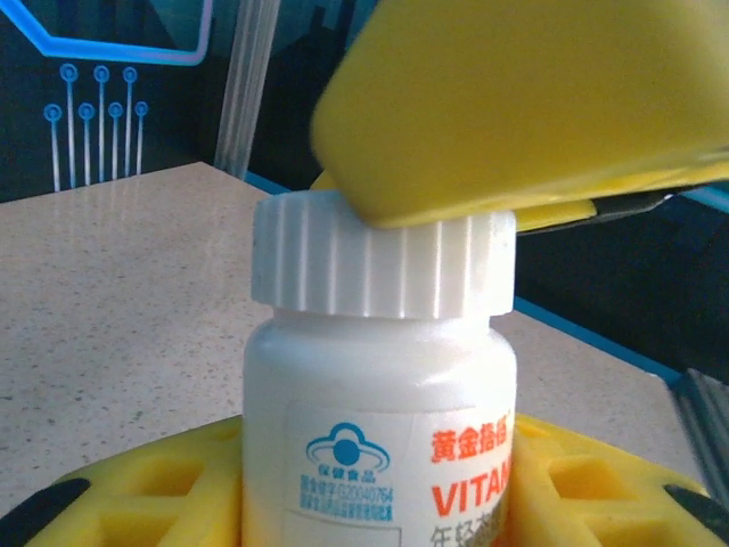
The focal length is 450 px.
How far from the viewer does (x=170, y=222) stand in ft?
1.639

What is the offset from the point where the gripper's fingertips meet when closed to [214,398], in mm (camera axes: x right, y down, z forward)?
(-108, 55, 221)

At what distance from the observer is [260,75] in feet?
2.136

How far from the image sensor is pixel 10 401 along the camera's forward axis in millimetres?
266

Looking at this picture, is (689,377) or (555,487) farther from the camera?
(689,377)

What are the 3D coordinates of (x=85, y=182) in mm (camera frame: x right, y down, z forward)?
(-323, -104, 510)

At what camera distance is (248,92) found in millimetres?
659

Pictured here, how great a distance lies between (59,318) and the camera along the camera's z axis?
0.331 metres

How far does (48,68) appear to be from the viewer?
0.420 m

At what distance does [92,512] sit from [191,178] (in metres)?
0.622

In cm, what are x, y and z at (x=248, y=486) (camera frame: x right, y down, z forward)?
(-1.7, 3.1, 6.4)

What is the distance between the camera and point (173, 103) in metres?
0.578

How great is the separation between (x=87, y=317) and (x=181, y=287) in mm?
84

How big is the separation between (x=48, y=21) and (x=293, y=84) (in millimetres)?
312

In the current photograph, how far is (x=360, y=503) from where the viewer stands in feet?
0.181

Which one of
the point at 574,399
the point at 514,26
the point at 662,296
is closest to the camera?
the point at 514,26

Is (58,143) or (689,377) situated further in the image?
(689,377)

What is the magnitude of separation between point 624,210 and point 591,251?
20.63 inches

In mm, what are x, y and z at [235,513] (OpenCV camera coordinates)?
(-19, 36, 66)

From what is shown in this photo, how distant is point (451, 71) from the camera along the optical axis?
4.1cm

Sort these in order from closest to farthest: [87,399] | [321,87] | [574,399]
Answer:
[87,399]
[574,399]
[321,87]

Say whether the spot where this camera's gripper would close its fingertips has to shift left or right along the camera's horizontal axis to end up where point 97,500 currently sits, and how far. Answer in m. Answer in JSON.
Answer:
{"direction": "left", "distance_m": 0.037}

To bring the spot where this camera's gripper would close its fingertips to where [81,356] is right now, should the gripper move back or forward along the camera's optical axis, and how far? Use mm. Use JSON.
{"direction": "forward", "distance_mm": 216}

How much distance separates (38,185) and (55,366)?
10.29 inches

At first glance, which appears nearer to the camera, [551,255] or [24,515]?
[24,515]

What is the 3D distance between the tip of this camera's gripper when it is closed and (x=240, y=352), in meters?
0.288

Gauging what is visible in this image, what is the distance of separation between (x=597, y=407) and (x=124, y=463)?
47.9 cm
